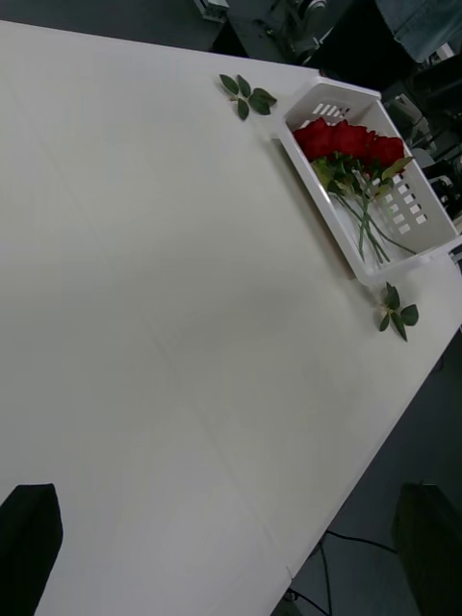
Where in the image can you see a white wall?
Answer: no white wall in this image
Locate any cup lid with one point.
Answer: not visible
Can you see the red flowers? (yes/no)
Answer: yes
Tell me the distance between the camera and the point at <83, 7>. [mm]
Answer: 1699
